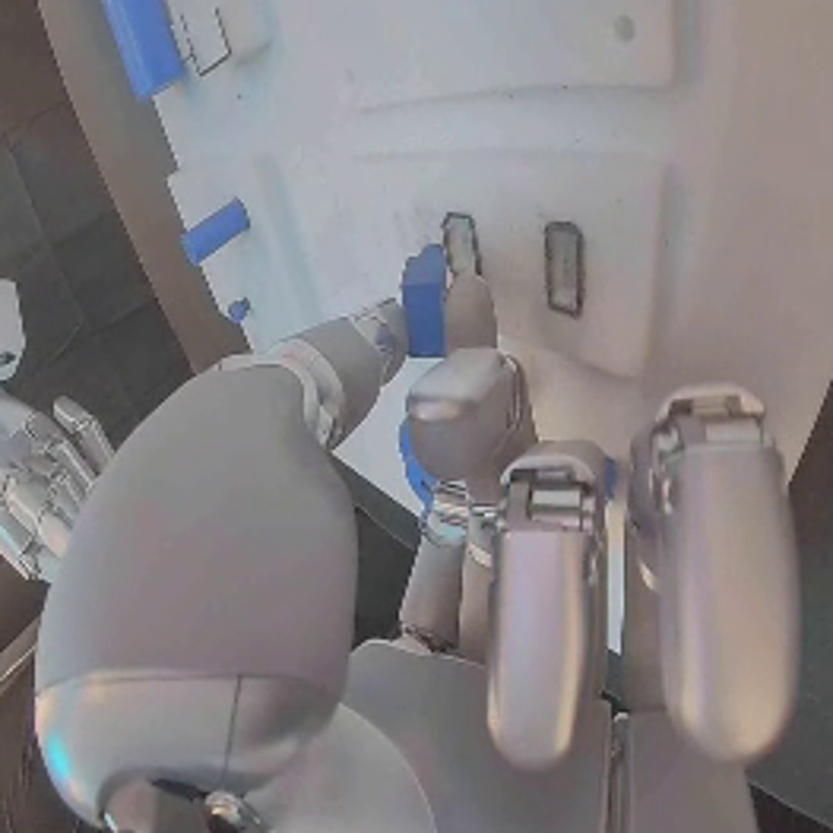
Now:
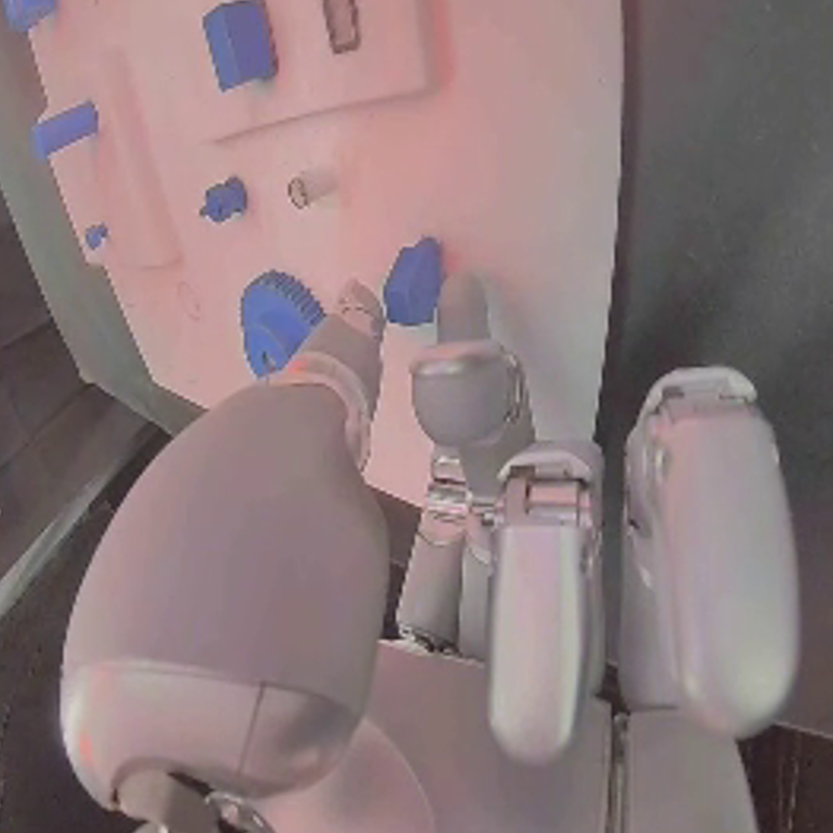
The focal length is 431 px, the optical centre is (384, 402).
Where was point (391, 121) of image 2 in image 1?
[593, 368]
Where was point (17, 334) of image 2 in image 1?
[123, 311]
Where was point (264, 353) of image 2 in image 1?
[426, 479]
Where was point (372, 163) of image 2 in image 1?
[566, 387]
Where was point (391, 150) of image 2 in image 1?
[588, 388]
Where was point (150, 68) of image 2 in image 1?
[312, 192]
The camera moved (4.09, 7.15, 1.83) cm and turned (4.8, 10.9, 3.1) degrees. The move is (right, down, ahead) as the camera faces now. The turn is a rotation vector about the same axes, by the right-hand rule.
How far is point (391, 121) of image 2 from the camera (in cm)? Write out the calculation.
Same point in image 1: (593, 368)
Lens distortion: too large to triangulate
Estimated depth ≈ 12.8 cm
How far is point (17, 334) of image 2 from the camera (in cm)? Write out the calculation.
Same point in image 1: (123, 311)
Lens distortion: too large to triangulate
Estimated depth ≈ 90.7 cm
